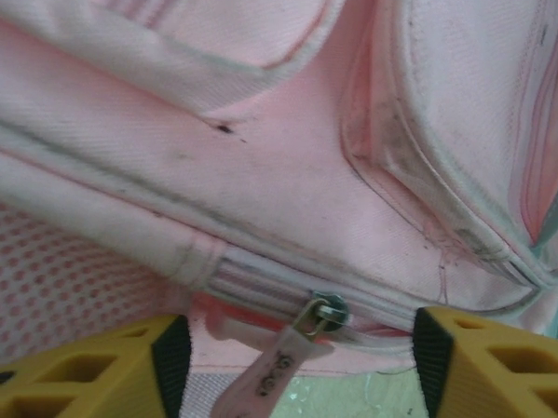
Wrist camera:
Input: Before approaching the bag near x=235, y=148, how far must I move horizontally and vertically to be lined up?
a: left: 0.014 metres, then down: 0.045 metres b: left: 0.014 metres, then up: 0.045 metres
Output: b
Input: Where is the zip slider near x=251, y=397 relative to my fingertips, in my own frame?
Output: Left: 0.011 metres, then down: 0.012 metres, then back: 0.012 metres
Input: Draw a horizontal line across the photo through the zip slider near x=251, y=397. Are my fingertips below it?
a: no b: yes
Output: a
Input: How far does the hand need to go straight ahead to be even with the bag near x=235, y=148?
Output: 0.009 metres
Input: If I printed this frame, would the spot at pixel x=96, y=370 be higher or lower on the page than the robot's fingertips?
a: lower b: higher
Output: a
